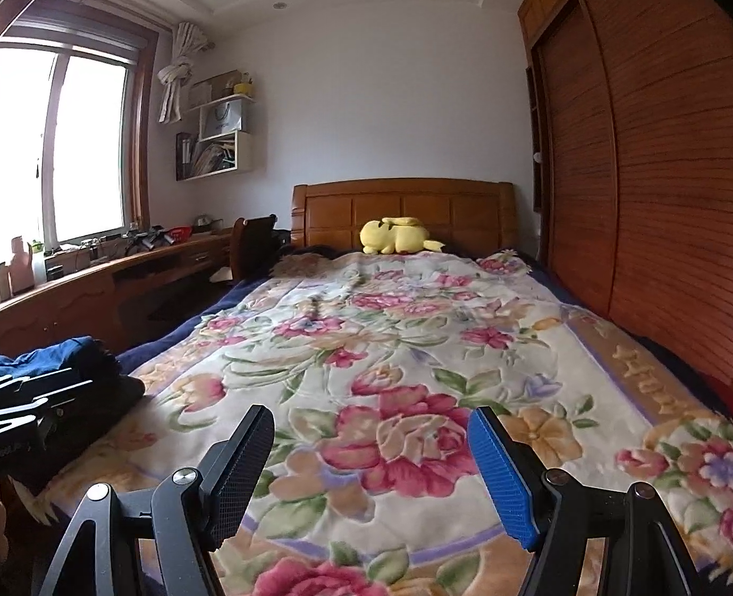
Please determine whether the point at (310, 213) is closer to the camera than the chair @ (251, 241). Answer: No.
Please determine whether the long wooden desk @ (108, 278) is closer to the camera than the point at (357, 117). Answer: Yes.
Please determine whether the point at (634, 158) is closer to the camera than the point at (597, 276). Answer: Yes.
What is the depth value of the point at (381, 109)? Answer: Roughly 1.93 m.
For the log: distance between the point at (310, 213) and the long wooden desk @ (108, 278)? Answer: Roughly 1.30 m.
Distance of the point at (321, 200) from the lens? Answer: Roughly 2.06 m.
